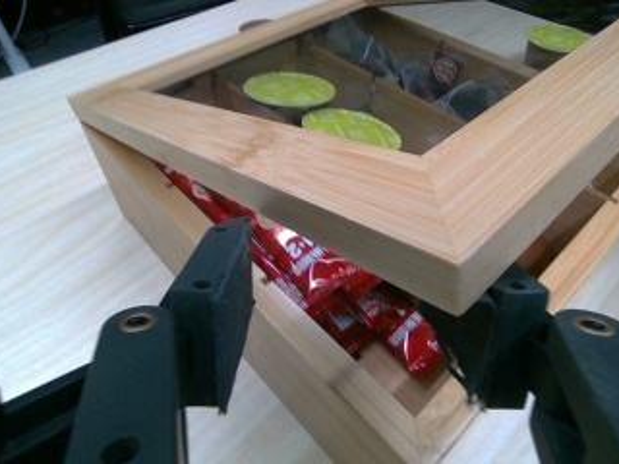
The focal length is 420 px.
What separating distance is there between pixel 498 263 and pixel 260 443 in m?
0.15

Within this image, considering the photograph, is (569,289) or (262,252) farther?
(262,252)

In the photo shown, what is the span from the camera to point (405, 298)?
207mm

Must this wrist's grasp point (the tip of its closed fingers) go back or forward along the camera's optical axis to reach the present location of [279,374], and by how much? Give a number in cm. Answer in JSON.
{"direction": "forward", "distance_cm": 5.9}

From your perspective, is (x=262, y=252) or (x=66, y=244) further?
(x=66, y=244)

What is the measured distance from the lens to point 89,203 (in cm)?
28.5

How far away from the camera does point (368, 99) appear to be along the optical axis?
0.25m

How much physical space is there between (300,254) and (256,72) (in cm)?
13.2

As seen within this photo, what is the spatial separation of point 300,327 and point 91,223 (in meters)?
0.20

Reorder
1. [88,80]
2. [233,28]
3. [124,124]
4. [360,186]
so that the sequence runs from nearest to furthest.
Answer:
[360,186] → [124,124] → [88,80] → [233,28]

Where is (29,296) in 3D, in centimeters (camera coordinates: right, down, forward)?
(-16.0, 3.7, 23.7)

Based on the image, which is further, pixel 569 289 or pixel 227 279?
pixel 569 289

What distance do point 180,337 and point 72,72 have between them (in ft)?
1.40

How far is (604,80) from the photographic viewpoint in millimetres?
113

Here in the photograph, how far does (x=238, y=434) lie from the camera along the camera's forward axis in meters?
0.19

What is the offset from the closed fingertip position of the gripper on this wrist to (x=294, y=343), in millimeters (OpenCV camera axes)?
(-13, 29, 26)

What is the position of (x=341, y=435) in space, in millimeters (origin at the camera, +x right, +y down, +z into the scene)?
(12, 74, 152)

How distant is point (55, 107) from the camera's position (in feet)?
1.19

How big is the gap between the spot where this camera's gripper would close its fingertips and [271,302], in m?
0.04

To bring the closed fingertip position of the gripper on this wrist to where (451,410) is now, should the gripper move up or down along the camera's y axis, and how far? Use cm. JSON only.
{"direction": "down", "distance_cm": 4.6}

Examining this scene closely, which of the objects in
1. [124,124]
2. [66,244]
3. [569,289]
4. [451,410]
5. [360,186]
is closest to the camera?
[360,186]

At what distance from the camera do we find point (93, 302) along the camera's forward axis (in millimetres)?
234

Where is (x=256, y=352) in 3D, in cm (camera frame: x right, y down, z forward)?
(-2.4, 5.4, 18.7)

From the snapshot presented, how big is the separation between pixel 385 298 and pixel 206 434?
0.337ft

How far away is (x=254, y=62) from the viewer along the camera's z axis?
0.26m

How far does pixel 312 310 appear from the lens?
177 mm

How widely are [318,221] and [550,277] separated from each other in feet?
0.37
